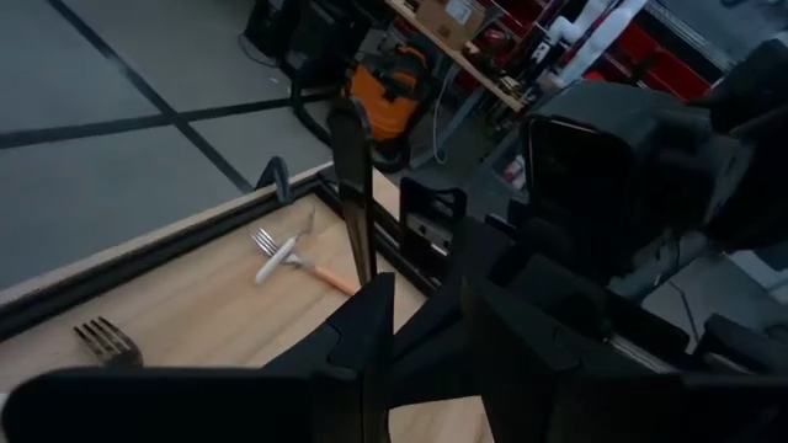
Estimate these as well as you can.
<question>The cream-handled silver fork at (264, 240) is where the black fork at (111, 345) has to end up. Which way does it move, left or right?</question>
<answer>Right</answer>
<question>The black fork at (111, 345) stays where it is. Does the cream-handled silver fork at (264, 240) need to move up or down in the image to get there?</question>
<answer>Down</answer>
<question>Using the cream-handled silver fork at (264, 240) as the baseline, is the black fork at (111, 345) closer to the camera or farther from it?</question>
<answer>Closer</answer>
